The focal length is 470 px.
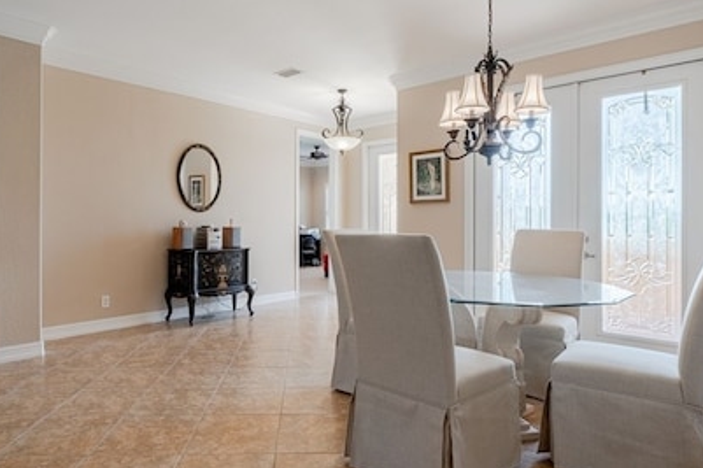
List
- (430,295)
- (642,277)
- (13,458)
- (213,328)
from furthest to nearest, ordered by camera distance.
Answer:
1. (213,328)
2. (642,277)
3. (13,458)
4. (430,295)

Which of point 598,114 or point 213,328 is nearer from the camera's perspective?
point 598,114

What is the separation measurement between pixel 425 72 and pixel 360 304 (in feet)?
11.4

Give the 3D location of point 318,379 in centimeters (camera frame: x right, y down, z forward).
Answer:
(-24, 100, 322)

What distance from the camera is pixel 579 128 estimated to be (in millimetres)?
3892

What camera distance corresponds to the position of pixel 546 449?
2.16m

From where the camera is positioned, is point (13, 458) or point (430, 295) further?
point (13, 458)

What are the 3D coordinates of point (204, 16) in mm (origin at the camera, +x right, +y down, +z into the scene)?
(-1120, -1643, 3461)

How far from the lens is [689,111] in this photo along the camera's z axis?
343cm

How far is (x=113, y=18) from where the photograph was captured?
136 inches

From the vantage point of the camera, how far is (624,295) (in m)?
2.23

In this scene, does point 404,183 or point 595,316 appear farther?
point 404,183

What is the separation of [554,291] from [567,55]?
2.54 meters

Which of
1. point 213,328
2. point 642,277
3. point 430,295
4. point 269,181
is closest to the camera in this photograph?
point 430,295

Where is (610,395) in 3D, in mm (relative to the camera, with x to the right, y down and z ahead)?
(1051, 657, 1965)

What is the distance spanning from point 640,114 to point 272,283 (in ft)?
14.4

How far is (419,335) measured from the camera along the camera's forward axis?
5.84ft

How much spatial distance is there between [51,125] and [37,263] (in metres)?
1.33

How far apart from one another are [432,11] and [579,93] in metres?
1.43

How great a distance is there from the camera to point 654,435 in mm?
1872

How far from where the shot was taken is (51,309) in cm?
408

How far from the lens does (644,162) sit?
3.61 metres

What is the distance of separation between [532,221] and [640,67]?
1.39 metres
